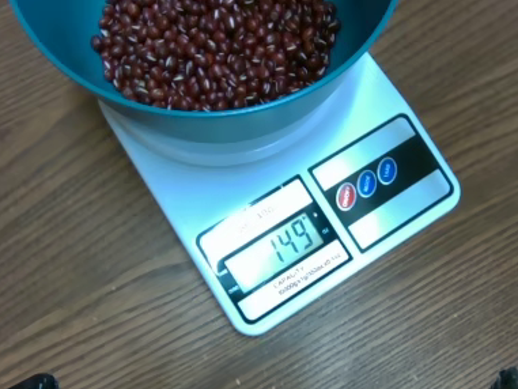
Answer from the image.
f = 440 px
Input: For the display to end up at the blue bowl at (59, 19), does it shift right or left?
Output: left
Input: The white scale at (292, 203) is the goal: which vertical direction on screen gets the blue bowl at (59, 19) there?
Output: down
Input: In the frame, which way do you look from the blue bowl at (59, 19) to find the display: down or up?
Output: down
